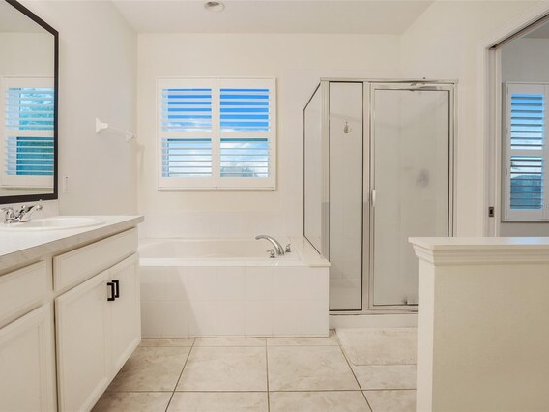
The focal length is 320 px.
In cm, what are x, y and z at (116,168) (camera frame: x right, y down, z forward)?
(-136, -32, 272)

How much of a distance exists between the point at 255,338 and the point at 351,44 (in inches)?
115

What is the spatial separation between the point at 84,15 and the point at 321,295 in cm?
255

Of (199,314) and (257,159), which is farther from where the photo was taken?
(257,159)

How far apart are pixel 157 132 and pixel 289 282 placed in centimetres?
208

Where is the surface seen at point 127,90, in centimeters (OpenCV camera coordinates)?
(-138, -108, 295)

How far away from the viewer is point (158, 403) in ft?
5.01

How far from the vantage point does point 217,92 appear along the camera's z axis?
3.20 meters

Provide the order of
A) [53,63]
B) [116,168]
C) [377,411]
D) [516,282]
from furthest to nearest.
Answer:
[116,168], [53,63], [377,411], [516,282]

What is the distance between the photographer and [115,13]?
2.69m

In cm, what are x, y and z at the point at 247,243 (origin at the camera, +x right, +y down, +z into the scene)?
(-27, 37, 318)

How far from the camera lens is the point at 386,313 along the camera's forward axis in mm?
2493

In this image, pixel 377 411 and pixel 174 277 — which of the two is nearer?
pixel 377 411

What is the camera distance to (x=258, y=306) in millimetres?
2228

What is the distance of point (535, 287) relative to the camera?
1083 mm

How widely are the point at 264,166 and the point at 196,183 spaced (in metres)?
0.70

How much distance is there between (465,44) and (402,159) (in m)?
0.89

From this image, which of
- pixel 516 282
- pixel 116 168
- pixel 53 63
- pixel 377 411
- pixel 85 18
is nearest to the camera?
pixel 516 282

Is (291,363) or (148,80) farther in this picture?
(148,80)

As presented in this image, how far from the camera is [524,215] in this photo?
2.82m

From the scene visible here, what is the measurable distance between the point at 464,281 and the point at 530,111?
252cm

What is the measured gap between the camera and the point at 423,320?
1104 mm

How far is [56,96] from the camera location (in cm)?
184
